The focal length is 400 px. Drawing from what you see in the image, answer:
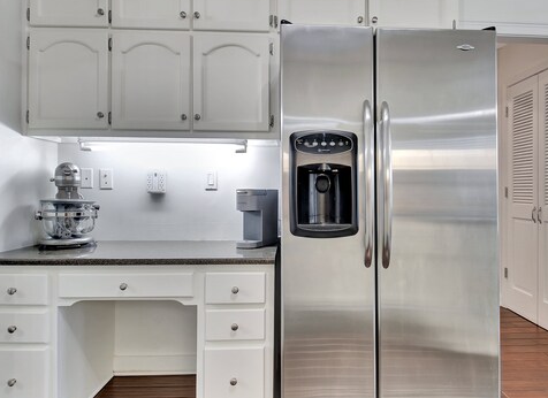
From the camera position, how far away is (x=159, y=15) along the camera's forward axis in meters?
2.10

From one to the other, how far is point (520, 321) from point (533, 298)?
23 centimetres

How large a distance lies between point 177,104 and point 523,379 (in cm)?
251

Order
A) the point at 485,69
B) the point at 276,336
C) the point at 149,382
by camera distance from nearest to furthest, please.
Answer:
the point at 485,69 < the point at 276,336 < the point at 149,382

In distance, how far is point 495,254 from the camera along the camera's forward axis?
1.62 meters

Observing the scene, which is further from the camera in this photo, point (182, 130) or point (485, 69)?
point (182, 130)

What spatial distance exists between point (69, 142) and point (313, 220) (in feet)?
5.28

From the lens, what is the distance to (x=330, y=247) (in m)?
1.63

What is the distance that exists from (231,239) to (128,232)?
24.2 inches

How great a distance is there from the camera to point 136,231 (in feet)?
8.08

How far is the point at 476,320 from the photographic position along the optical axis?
163 centimetres

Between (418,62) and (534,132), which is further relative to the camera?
(534,132)

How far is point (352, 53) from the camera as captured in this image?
5.28 feet

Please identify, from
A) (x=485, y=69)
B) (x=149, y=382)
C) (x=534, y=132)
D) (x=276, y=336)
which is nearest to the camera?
(x=485, y=69)

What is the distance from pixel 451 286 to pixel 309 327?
2.02 ft

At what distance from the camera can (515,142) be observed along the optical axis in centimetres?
347

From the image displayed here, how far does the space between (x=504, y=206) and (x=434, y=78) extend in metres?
2.61

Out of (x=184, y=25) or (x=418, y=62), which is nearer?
(x=418, y=62)

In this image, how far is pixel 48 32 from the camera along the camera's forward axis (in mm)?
2114

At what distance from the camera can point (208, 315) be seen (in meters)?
1.83

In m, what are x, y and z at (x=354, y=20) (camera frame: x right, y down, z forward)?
(0.42, -0.95, 2.05)

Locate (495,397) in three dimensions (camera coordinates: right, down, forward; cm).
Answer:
(94, 84, 165)

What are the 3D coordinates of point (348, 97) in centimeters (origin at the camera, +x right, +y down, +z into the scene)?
(31, -42, 162)
